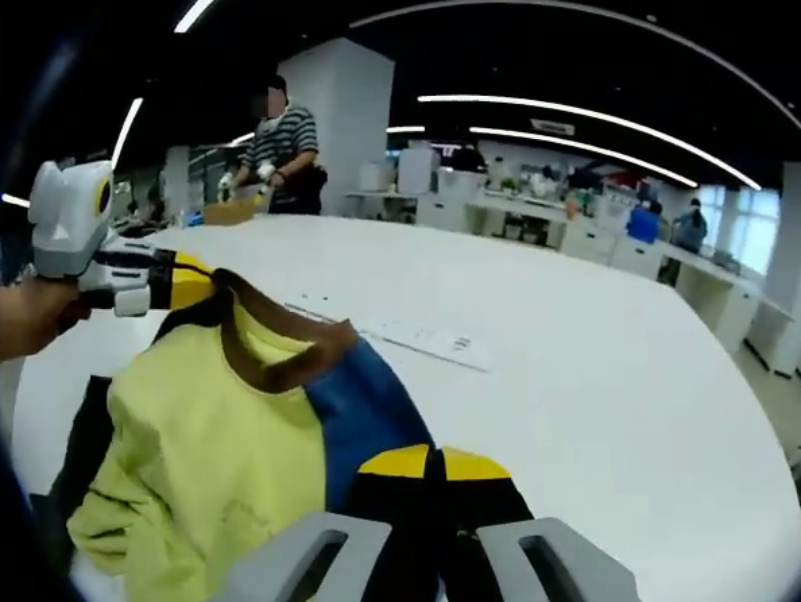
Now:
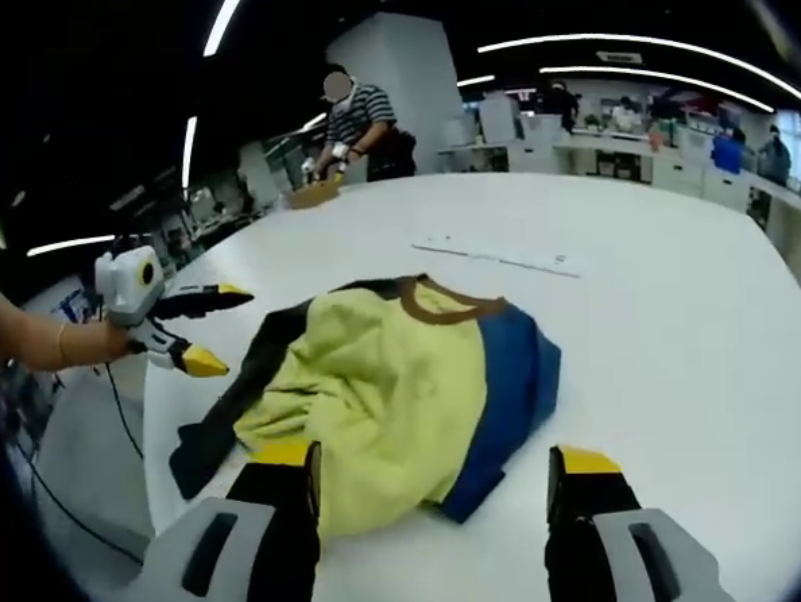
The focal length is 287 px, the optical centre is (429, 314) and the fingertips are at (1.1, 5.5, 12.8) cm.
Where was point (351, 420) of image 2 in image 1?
[175, 577]
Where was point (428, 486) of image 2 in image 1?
out of view
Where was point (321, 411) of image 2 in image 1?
[139, 550]
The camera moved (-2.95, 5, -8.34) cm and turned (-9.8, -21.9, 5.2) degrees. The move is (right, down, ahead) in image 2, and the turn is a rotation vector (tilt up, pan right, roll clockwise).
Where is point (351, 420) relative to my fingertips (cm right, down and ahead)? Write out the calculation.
Same point in image 1: (175, 577)
Lens distortion: too large to triangulate
Estimated depth ~ 19.3 cm
Right of the camera ~ -5.7 cm
Down from the camera ~ 7.7 cm
From the fingertips = (right, down, depth) - fingertips = (-5.7, 7.7, 19.3) - (1.1, 5.5, 12.8) = (-6.8, 2.2, 6.5) cm
Between the fingers? no
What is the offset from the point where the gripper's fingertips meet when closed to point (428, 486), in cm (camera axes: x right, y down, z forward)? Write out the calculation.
Same point in image 1: out of view, so can't triangulate
Estimated depth ~ 14.0 cm
Right of the camera ~ -0.1 cm
Down from the camera ~ 9.6 cm
From the fingertips = (right, down, depth) - fingertips = (-0.1, 9.6, 14.0) - (1.1, 5.5, 12.8) = (-1.2, 4.1, 1.2) cm
Between the fingers? no
